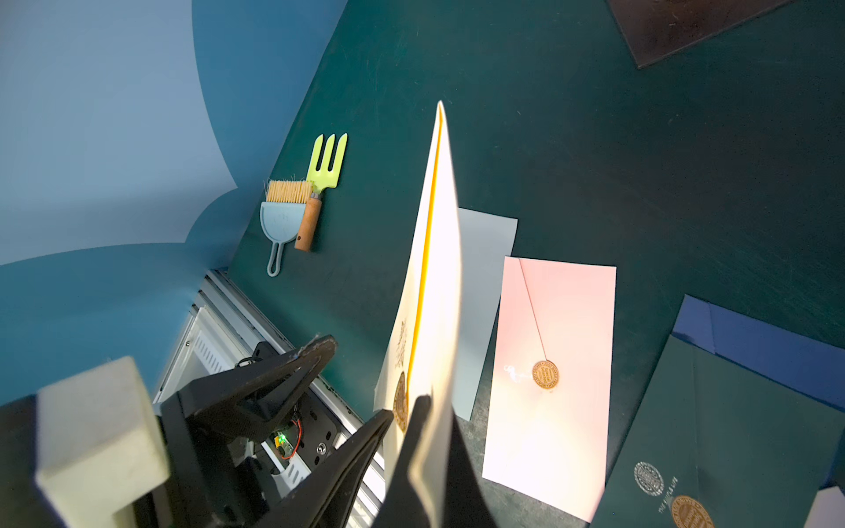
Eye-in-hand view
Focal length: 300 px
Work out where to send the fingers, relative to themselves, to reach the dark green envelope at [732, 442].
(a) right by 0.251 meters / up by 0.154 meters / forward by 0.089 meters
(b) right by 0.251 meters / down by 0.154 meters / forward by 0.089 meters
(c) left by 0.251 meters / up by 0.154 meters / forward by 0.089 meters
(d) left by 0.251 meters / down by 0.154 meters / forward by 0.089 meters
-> b
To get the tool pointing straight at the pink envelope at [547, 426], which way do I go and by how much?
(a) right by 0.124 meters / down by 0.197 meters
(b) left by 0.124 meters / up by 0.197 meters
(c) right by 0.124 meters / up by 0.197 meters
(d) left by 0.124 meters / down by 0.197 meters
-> a
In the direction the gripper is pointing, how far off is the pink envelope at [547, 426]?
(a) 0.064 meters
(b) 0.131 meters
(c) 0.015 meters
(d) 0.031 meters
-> b
